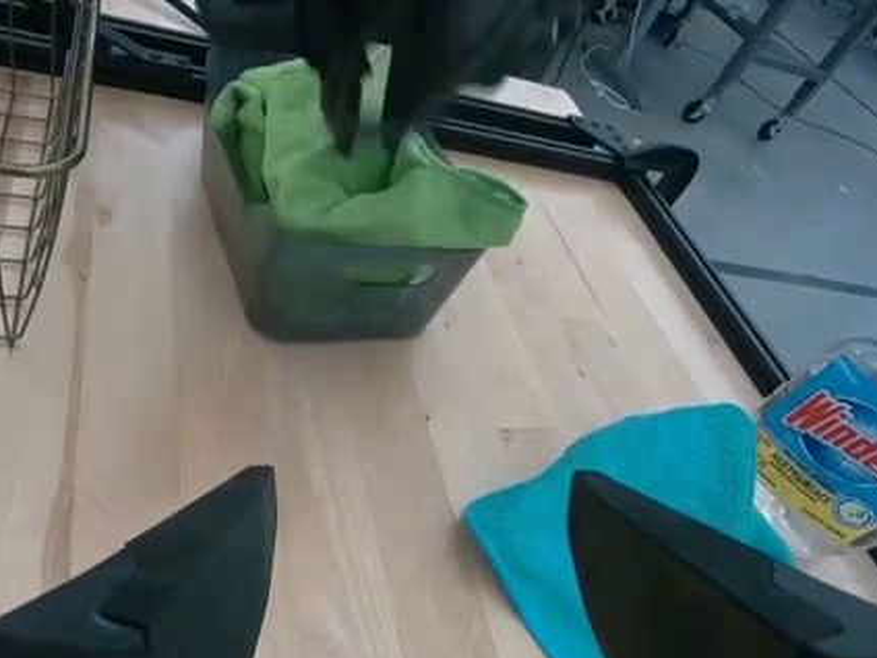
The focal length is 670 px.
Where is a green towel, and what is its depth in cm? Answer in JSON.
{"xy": [381, 197], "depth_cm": 31.6}
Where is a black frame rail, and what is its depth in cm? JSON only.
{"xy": [149, 58], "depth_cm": 50.1}
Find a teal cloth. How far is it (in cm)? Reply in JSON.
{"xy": [679, 454], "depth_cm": 33.8}
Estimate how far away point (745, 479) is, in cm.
32.7
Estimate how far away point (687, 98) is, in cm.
345.2
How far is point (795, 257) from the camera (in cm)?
269.2
